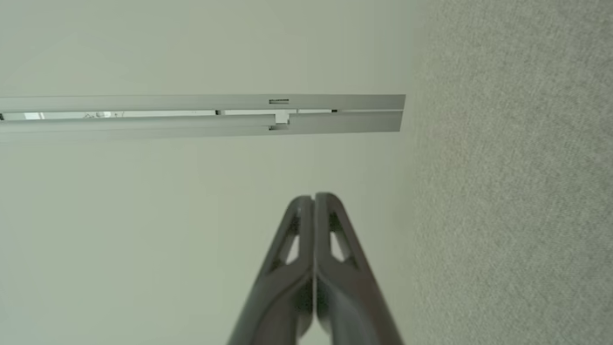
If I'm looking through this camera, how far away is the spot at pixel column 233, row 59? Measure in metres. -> 0.734 metres
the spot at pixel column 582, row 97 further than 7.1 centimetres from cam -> yes
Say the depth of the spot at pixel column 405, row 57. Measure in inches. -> 29.5 inches
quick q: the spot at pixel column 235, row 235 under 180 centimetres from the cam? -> yes
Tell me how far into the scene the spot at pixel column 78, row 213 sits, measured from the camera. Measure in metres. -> 0.871 metres
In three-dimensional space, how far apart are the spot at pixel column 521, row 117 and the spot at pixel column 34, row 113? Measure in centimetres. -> 81.2 centimetres
